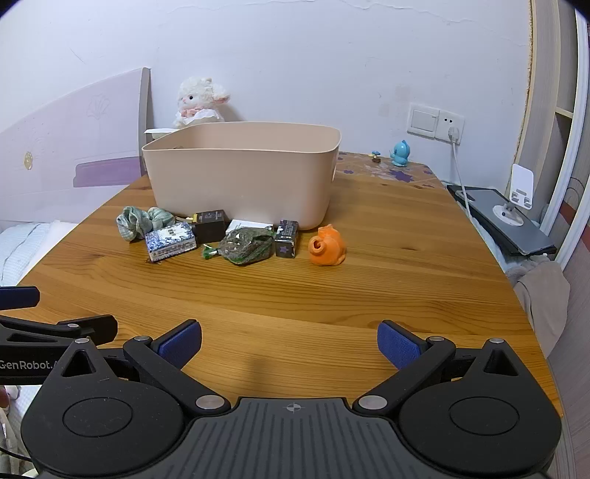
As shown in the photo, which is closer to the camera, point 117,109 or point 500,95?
point 500,95

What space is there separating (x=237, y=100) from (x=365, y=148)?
1.314 ft

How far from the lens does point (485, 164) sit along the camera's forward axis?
0.682 metres

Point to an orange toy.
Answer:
[328,245]

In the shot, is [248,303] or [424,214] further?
[424,214]

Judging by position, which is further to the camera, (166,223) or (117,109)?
(117,109)

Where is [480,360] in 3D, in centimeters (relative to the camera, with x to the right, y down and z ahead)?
(6.0, 3.3, 7.0)

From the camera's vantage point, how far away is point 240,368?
0.219m

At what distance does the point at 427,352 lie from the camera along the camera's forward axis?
0.262 feet

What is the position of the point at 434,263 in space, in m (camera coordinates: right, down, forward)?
(0.191, 0.006, 0.342)

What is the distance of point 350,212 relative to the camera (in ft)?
1.461

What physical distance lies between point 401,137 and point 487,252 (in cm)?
47.5

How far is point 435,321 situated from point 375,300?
0.071m

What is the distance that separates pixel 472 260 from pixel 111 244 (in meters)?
0.549

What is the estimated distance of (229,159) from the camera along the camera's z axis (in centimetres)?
32.3

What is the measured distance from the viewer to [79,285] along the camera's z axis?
28.4 cm

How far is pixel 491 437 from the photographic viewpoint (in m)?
0.037

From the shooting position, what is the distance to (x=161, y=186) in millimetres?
377
